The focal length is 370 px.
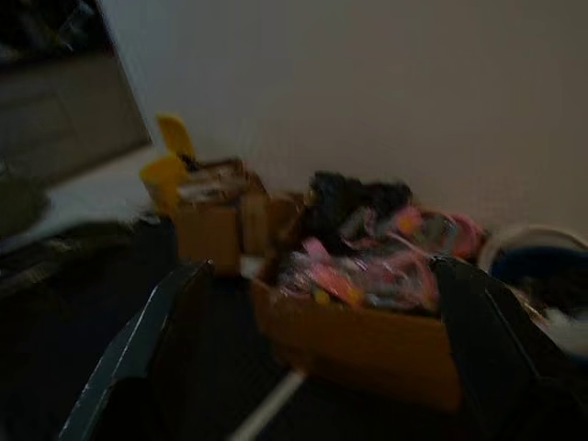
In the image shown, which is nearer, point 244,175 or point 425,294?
point 425,294

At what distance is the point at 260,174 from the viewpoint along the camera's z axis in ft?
4.18

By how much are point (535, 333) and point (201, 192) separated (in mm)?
1167

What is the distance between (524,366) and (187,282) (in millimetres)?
71

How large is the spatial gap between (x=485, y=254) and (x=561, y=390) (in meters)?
0.78

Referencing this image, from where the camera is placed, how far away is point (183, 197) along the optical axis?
3.964 ft

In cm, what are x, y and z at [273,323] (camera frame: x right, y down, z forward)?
(-4.4, 25.1, 84.9)

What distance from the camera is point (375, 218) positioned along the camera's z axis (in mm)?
885

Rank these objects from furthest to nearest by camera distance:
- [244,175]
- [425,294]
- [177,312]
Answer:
[244,175] → [425,294] → [177,312]

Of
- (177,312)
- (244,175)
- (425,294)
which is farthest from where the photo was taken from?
(244,175)

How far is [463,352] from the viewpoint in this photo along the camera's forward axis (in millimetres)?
85

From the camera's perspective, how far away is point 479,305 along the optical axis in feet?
0.27

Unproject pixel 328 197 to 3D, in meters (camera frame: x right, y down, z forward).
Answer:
(0.089, -0.041, 0.940)

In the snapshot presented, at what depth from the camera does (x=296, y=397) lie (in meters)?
0.88

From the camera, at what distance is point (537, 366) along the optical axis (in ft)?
0.22

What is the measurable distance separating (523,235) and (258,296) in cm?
58.1

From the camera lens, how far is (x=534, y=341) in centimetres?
7.1

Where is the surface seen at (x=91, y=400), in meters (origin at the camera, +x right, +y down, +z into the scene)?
(-0.033, 0.030, 0.061)

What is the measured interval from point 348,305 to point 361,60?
21.39 inches

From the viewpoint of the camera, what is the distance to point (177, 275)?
92 millimetres

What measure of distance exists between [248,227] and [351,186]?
348 mm

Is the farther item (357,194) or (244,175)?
(244,175)

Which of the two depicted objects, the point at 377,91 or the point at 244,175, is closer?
the point at 377,91
